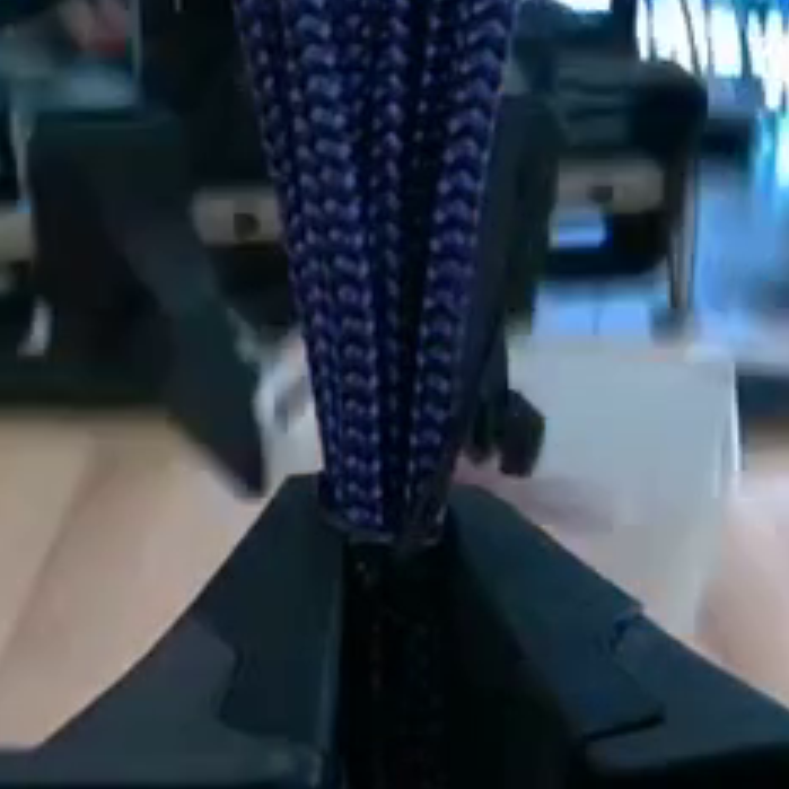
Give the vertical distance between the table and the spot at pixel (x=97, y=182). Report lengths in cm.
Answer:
22.0
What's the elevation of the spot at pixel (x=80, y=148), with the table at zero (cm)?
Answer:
22.6
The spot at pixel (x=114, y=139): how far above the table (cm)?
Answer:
22.7
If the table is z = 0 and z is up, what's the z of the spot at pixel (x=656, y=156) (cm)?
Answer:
22.0
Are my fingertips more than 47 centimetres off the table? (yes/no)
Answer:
no
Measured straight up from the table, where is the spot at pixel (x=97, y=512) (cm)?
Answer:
0.0
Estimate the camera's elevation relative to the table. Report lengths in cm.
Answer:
26.5
